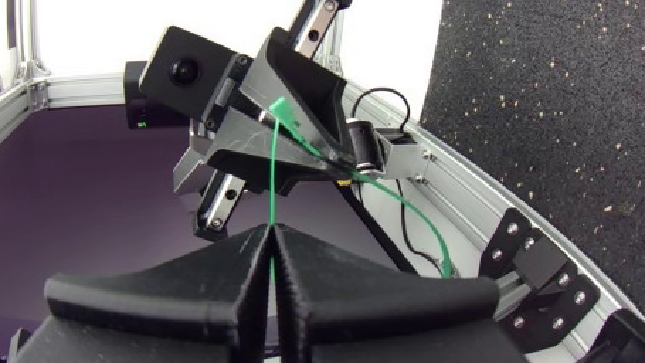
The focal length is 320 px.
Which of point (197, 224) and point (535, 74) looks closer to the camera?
point (197, 224)

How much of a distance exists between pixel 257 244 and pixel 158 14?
71.5cm

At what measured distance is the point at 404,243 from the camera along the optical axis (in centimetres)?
58.1

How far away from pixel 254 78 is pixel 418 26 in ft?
1.473

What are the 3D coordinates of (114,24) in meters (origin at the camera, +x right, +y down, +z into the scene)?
(-0.458, -0.345, 0.545)

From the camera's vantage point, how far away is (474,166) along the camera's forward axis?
402 millimetres

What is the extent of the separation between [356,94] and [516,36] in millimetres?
364

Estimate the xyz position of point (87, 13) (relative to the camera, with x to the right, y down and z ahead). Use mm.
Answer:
(-515, -367, 501)

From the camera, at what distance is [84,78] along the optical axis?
54.5 centimetres

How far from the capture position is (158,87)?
16.0 centimetres

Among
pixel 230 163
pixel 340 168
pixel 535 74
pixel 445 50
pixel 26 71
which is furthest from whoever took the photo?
pixel 26 71

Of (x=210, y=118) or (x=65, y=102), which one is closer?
(x=210, y=118)

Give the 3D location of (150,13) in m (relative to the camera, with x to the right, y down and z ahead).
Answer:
(-0.374, -0.371, 0.570)

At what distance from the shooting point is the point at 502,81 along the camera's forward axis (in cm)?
34.3

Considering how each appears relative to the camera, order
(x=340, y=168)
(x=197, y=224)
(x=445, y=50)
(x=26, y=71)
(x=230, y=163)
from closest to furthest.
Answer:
(x=340, y=168), (x=230, y=163), (x=197, y=224), (x=445, y=50), (x=26, y=71)

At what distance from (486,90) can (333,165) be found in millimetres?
362

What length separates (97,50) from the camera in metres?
0.556

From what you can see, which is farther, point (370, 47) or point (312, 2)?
point (370, 47)

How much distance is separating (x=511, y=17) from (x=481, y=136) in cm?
15.9

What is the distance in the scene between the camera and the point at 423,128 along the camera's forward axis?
496 mm

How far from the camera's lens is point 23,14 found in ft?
1.307

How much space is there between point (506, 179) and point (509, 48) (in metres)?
0.158

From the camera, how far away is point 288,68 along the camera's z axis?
0.150 metres
